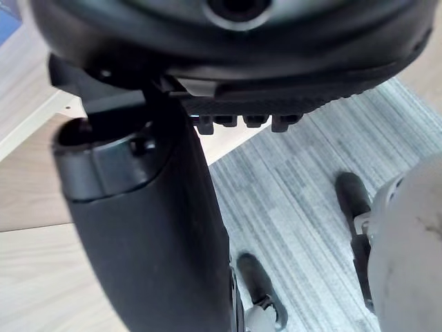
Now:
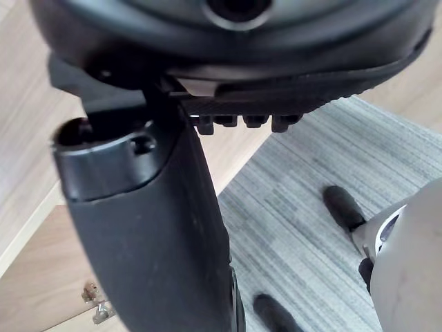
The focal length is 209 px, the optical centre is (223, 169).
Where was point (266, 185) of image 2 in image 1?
[280, 155]
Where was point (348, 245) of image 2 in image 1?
[345, 232]
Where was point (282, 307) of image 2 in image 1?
[263, 270]
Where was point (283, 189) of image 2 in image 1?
[297, 163]
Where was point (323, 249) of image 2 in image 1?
[319, 229]
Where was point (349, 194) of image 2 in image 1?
[363, 185]
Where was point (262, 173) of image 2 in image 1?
[281, 141]
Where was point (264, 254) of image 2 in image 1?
[259, 218]
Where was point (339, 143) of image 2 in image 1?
[370, 132]
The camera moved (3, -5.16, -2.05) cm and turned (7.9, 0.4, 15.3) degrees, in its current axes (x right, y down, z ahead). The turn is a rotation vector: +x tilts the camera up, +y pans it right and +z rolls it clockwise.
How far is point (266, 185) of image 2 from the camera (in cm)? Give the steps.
Same point in image 1: (280, 155)
Lens distortion: small
Without the rotation = (280, 155) rotated by (-7.9, -0.4, -15.3) degrees = (276, 169)
Parallax in y = 169 - 185 = -16 px
Pixels from centre = 169 - 169 = 0 px
Depth = (focal length * move down - pixels from centre * move ahead) / parallax = (209 * (-5.16) - 0 * (-2.05)) / (-16) = (-1078.44 - 0) / (-16) = -1078.44 / (-16) = 67.4 cm
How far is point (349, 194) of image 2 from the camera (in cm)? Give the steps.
Same point in image 1: (363, 185)
Lens distortion: small
Without the rotation = (363, 185) rotated by (-7.9, -0.4, -15.3) degrees = (365, 176)
Parallax in y = 176 - 194 = -18 px
Pixels from centre = 176 - 169 = 7 px
Depth = (focal length * move down - pixels from centre * move ahead) / parallax = (209 * (-5.16) - 7 * (-2.05)) / (-18) = (-1078.44 - (-14.35)) / (-18) = -1064.09 / (-18) = 59.1 cm
